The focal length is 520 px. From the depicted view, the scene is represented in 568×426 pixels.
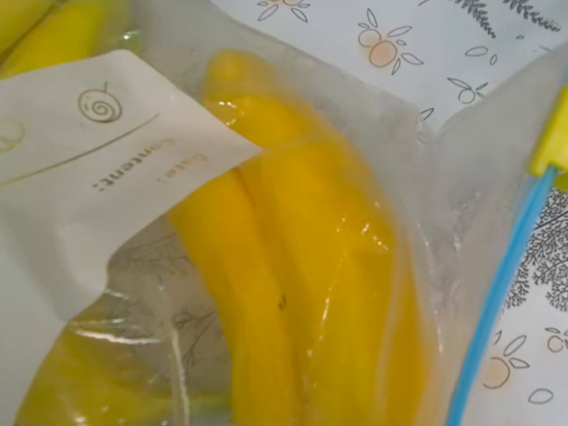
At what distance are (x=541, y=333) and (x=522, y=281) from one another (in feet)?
0.063

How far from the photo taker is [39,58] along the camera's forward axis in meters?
0.177

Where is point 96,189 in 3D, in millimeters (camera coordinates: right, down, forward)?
(-43, -5, 148)

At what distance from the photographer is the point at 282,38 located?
9.49 inches

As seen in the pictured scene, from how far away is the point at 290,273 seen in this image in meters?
0.156

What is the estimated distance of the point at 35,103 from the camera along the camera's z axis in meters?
0.151

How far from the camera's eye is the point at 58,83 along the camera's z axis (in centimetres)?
15.3

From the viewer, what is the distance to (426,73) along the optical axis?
0.706 ft

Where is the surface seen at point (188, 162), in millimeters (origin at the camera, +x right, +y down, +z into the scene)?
(-23, -12, 152)

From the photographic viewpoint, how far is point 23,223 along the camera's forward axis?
143mm

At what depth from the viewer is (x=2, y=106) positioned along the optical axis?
14.9cm

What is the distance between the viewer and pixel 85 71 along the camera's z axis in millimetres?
155

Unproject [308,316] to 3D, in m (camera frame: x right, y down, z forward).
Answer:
(0.008, 0.027, 0.150)
